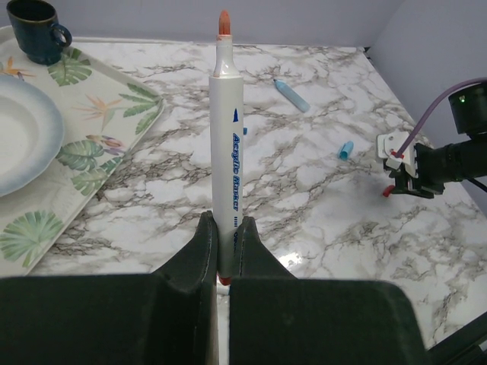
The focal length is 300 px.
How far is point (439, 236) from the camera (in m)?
0.582
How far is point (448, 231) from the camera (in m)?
0.597
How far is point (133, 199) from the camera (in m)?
0.438
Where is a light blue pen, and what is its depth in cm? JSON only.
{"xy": [281, 85], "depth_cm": 65.6}
